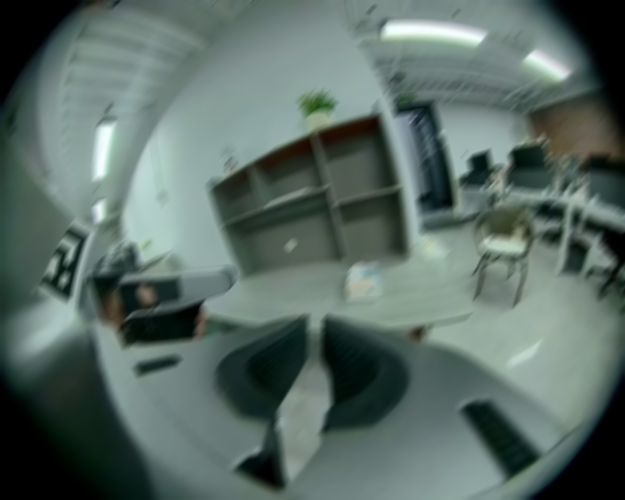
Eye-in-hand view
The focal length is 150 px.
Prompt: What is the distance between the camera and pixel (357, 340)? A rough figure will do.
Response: Pixel (357, 340) sits about 8 cm away.

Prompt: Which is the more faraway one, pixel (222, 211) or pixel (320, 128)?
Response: My answer is pixel (222, 211).

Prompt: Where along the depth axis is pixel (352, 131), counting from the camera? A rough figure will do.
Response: 48 cm.

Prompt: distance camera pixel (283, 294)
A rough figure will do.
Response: Roughly 53 cm from the viewpoint.

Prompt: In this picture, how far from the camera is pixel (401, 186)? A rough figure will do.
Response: The depth is 44 cm.

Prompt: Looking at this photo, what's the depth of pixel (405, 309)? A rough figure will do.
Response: Its depth is about 30 cm.

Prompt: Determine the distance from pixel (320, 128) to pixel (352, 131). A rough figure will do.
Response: The distance is about 13 cm.

